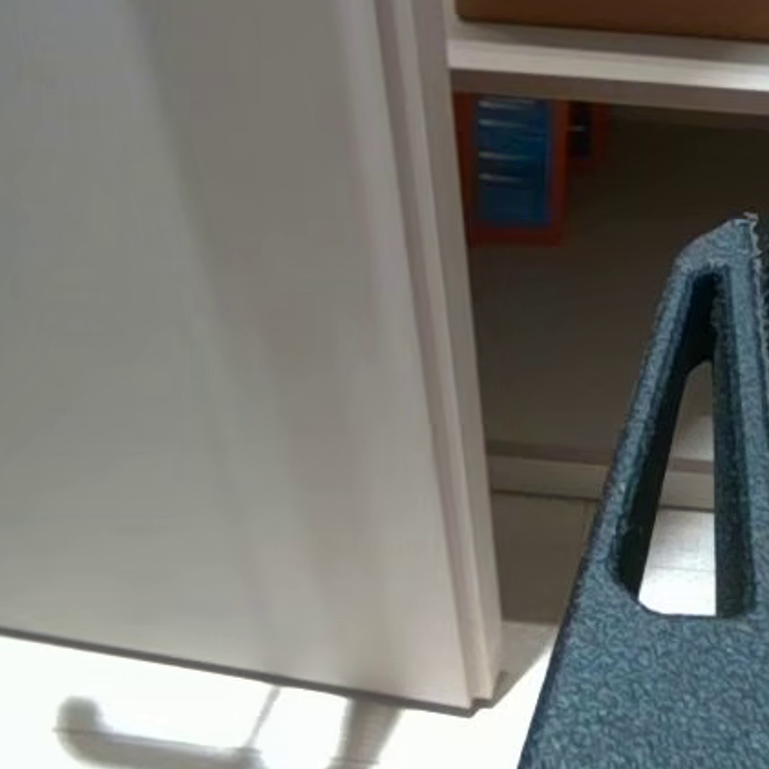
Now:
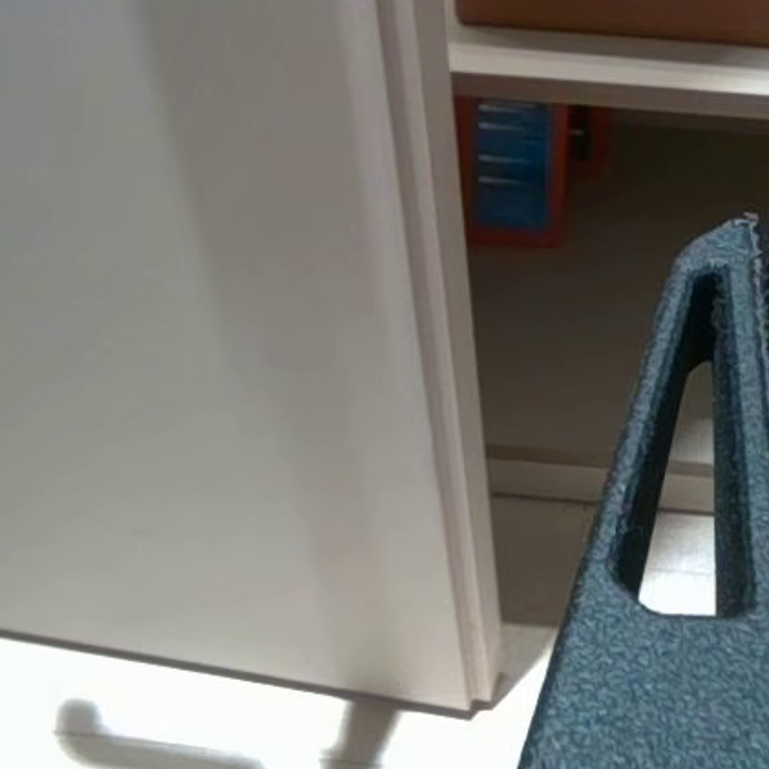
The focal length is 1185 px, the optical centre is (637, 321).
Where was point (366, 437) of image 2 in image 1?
[366, 436]
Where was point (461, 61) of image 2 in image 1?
[460, 57]
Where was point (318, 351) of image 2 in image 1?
[318, 350]
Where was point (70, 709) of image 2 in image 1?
[71, 707]
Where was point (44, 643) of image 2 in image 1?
[48, 642]
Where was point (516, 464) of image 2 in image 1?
[516, 461]
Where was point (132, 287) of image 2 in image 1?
[131, 287]
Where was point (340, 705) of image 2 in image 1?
[341, 704]
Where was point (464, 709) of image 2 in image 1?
[466, 707]
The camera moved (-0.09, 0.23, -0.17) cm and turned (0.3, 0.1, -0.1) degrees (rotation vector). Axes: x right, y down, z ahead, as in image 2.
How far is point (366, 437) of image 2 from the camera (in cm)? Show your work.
Match in image 1: (366, 436)
Lens distortion: small
With the camera's turn undone = (366, 436) rotated by (-0.3, -0.1, 0.1) degrees = (363, 442)
Disparity in y = 442 - 437 = 5 px, too small to triangulate
Estimated depth: about 69.3 cm
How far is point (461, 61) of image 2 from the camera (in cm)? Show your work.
Match in image 1: (460, 57)
Lens distortion: small
With the camera's turn undone = (460, 57) rotated by (-0.3, -0.1, 0.1) degrees = (459, 63)
Disparity in x = 459 - 461 = -2 px, too small to triangulate
Estimated depth: about 75.1 cm
